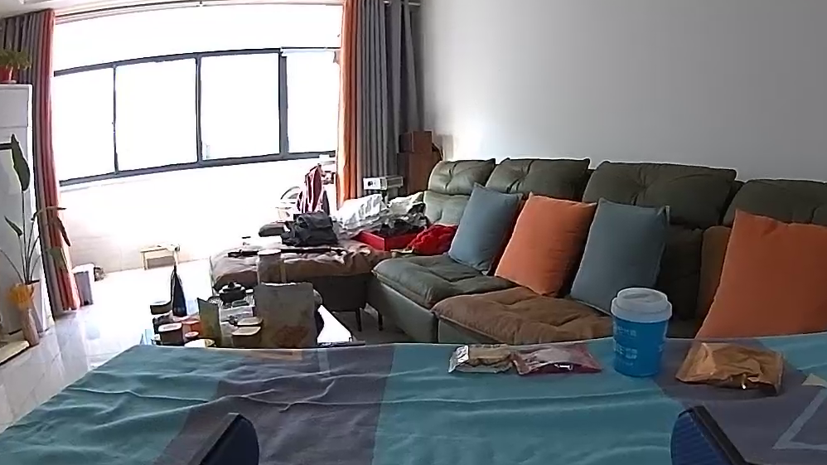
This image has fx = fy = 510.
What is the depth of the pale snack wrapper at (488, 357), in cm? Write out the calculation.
Physical span ≈ 6.2 cm
Edge pixels: (450, 359), (511, 357)
Apparent span = √((511 − 450)² + (359 − 357)²) = 61 px
Distance from the camera = focal length × physical span / apparent span = 510 × 6.2 / 61 = 51.8 cm
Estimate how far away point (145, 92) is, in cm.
428.8
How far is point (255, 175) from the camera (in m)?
5.035
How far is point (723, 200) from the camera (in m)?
1.608
